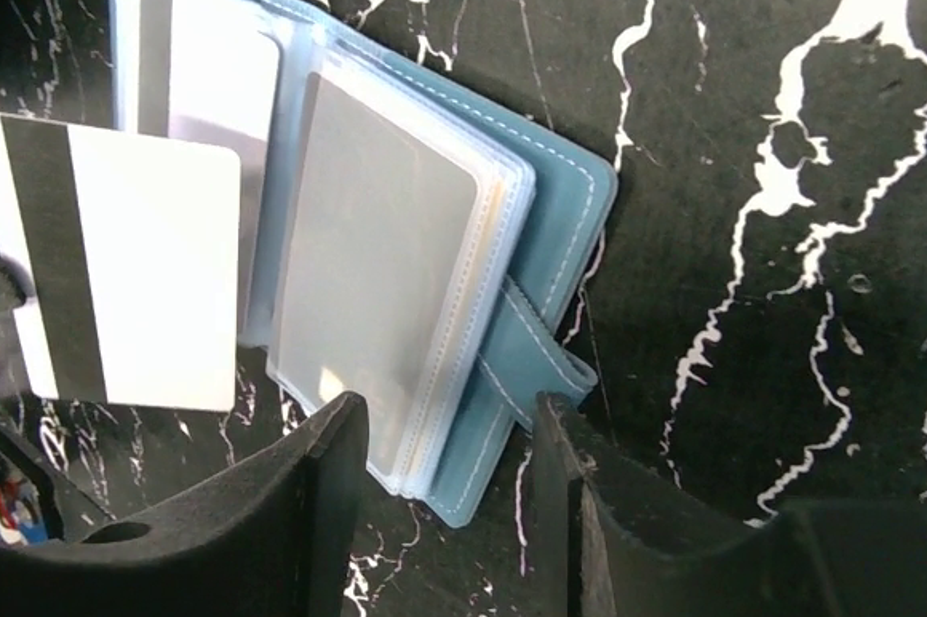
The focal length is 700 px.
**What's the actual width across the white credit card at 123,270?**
5.4 cm

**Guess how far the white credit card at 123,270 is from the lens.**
16.6 cm

